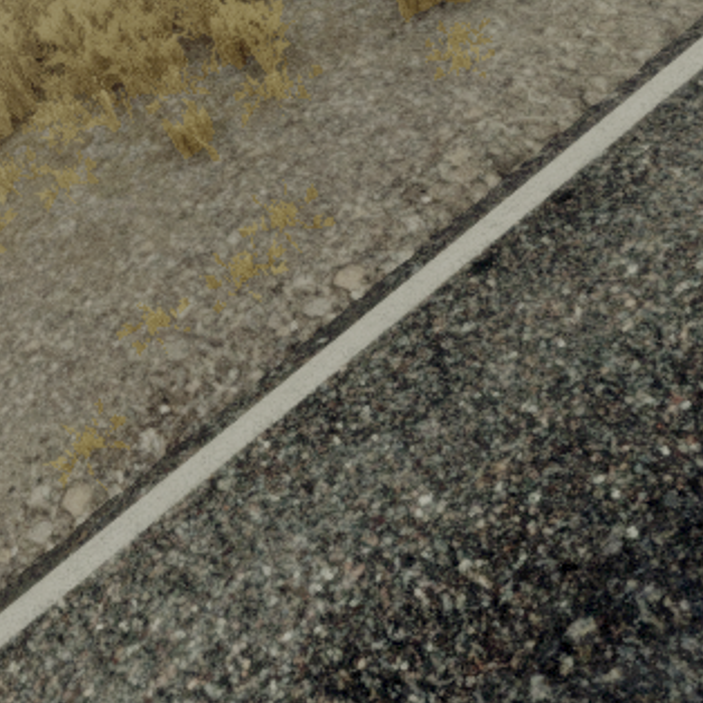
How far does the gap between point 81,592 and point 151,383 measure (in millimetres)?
1272

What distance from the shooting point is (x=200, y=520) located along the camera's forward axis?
3385mm

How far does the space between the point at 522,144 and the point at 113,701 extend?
3756mm

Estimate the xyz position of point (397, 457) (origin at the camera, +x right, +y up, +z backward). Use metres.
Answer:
(0.19, -0.50, -3.39)

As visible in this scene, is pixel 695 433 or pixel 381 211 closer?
pixel 695 433

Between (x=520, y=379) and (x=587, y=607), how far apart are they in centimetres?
105

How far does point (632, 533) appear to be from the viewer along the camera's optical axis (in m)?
3.04

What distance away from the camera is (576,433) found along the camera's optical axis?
10.9ft

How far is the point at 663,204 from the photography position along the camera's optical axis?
3926mm

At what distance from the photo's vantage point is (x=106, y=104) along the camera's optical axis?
5215 millimetres

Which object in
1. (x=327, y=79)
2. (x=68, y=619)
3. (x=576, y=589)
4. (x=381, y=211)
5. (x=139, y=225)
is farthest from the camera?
(x=327, y=79)

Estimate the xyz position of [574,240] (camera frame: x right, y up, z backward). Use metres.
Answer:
(1.08, 0.55, -3.91)

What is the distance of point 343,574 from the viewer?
3.12 meters

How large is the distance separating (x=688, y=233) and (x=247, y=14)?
3109 mm

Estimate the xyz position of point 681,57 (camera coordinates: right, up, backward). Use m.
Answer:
(1.79, 1.64, -4.51)

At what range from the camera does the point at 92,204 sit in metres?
4.98

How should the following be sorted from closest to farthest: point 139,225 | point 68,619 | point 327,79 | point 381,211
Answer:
point 68,619 < point 381,211 < point 139,225 < point 327,79

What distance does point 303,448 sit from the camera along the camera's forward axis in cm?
351

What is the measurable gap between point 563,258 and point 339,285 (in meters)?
1.17

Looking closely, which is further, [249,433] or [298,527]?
[249,433]

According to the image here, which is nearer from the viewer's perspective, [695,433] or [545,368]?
[695,433]

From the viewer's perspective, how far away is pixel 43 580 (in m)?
3.35

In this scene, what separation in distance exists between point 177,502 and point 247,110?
9.69 feet
